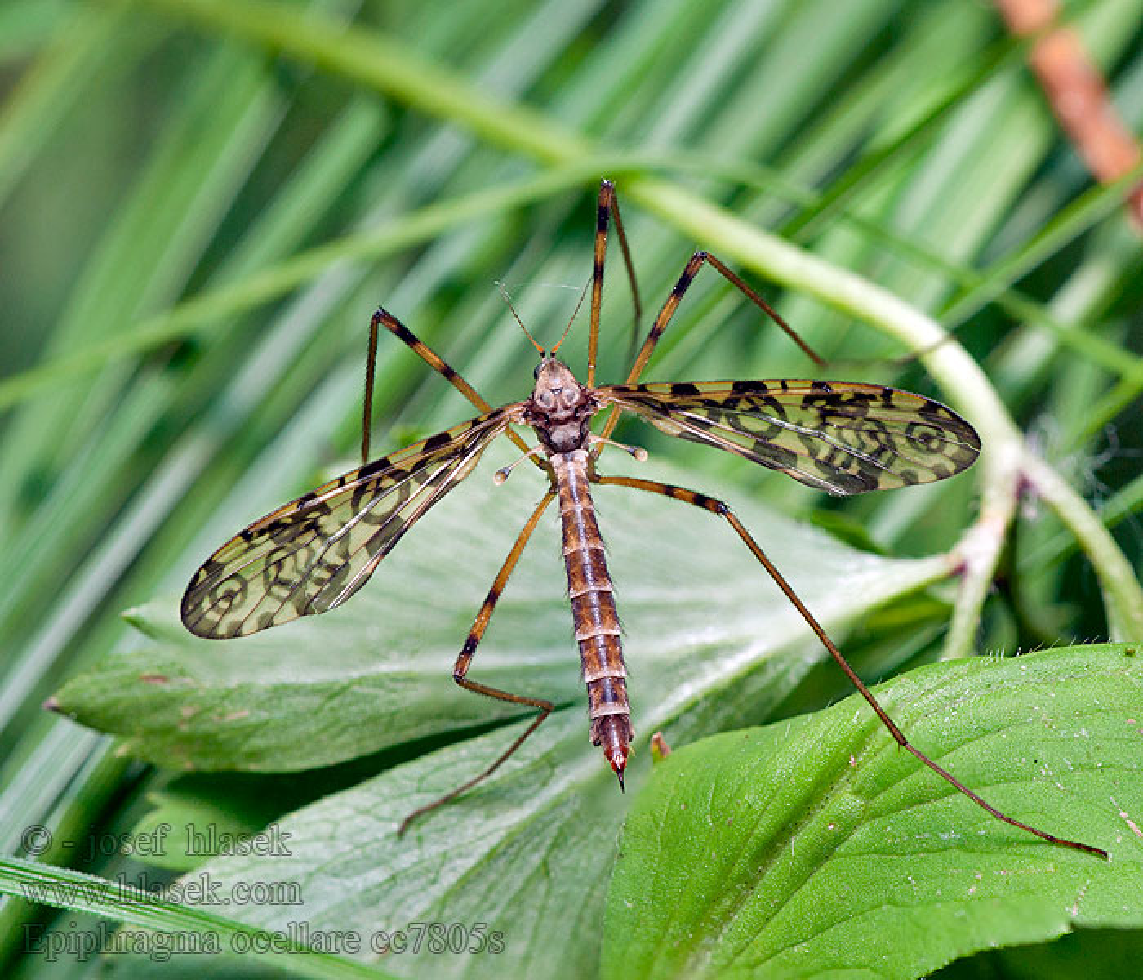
Camera distance of the crane fly? Roughly is fine.

~49 mm

Of pixel 22,26 and pixel 800,657, which has the smaller depth?

Pixel 800,657

What's the distance from my viewpoint to pixel 921,229? Roughly is fine.

~55 mm

What's the depth of pixel 531,440 in this frame? Roughly is fine.

~50 mm

need distance pixel 800,657 to the crane fly located at 567,454
Roughly is fine.

~10 mm

